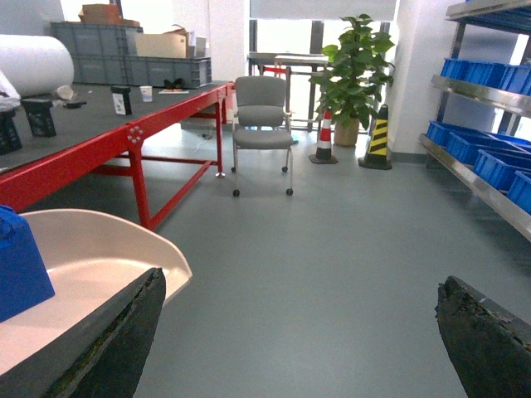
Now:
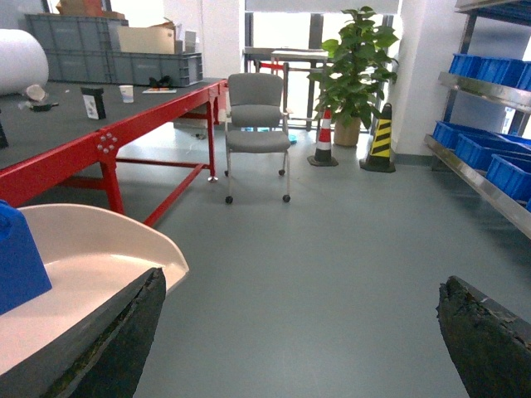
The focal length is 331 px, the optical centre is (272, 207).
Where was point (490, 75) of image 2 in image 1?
[476, 78]
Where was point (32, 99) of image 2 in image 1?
[62, 98]
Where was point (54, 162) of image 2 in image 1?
[95, 148]
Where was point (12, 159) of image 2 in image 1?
[63, 145]
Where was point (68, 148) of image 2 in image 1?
[106, 136]
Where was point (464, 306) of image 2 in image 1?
on the gripper
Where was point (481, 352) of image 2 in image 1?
on the gripper
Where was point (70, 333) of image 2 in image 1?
on the gripper
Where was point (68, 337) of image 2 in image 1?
on the gripper
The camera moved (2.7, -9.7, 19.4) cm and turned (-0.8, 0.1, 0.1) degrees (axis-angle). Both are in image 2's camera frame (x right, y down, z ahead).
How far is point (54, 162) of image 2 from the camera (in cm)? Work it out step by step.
Same point in image 1: (95, 148)
Lens distortion: small
Without the rotation = (95, 148) rotated by (0.8, -0.1, -0.1) degrees = (94, 143)
Parallax in x = 94 - 54 = 40 px
Pixels from centre = 94 - 272 = -178 px
Depth = (focal length × move right - pixels from centre × move ahead) / parallax = (331 × 2.7 - (-178) × 19.4) / 40 = (893.7 - (-3453.2)) / 40 = 4346.9 / 40 = 108.7 cm
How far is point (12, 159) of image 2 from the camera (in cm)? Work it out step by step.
Same point in image 1: (63, 145)
Lens distortion: small
Without the rotation = (63, 145) rotated by (0.8, -0.1, -0.1) degrees = (62, 140)
Parallax in x = 62 - 12 = 50 px
Pixels from centre = 62 - 272 = -210 px
Depth = (focal length × move right - pixels from centre × move ahead) / parallax = (331 × 2.7 - (-210) × 19.4) / 50 = (893.7 - (-4074)) / 50 = 4967.7 / 50 = 99.4 cm
